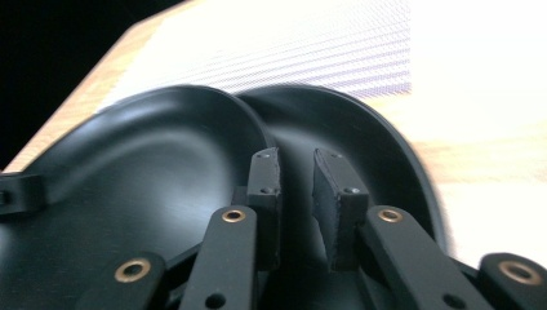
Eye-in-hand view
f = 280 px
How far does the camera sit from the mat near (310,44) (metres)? 0.272 m
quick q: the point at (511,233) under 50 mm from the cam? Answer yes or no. no
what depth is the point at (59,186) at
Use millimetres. 201 mm
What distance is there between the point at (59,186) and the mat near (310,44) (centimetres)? 24.2 cm
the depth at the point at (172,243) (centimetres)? 16.4 cm
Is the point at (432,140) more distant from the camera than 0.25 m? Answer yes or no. no
